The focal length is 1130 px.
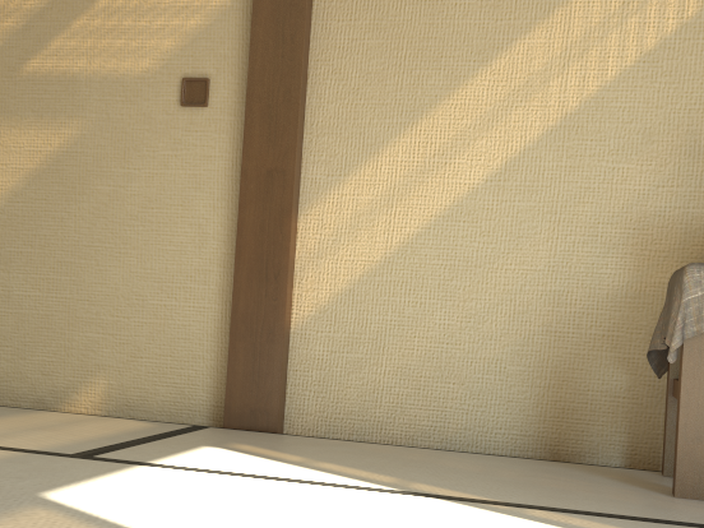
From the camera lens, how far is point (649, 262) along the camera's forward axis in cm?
358

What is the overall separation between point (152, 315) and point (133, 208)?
1.26ft

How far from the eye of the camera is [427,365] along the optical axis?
3.70 m

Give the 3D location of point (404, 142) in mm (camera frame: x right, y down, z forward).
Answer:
(172, -401, 3758)

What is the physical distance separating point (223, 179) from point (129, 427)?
924 mm

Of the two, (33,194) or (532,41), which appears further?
(33,194)

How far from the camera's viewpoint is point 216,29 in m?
3.92

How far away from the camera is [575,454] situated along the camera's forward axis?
3590 mm

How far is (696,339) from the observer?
9.55 feet

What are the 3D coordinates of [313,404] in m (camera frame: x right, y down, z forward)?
(-0.13, 0.47, 3.77)

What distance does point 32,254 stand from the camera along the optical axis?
4.01 metres

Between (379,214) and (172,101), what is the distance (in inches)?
33.2

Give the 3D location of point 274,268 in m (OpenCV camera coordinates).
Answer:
(-0.26, 0.01, 3.74)

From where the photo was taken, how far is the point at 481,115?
3712mm

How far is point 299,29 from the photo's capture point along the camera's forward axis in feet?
12.4

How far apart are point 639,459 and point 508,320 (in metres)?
0.58

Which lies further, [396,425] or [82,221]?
[82,221]

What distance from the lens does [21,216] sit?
403 centimetres

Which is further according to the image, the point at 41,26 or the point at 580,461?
the point at 41,26

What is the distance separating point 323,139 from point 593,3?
37.9 inches

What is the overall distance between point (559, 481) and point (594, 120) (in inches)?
47.6
